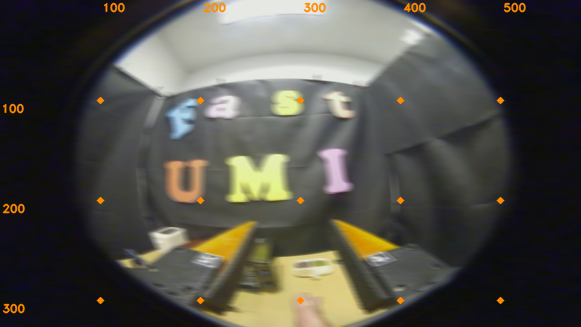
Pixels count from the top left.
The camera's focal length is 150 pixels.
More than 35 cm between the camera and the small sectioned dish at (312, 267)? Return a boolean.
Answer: true
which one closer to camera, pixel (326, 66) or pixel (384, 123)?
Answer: pixel (384, 123)
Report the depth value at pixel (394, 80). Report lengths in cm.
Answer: 66.7
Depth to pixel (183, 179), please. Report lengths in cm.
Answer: 73.2
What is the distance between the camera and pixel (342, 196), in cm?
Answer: 86.0
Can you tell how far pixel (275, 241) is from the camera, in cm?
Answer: 75.4
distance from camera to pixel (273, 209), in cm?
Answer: 80.5
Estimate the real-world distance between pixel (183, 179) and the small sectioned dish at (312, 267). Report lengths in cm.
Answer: 91.3
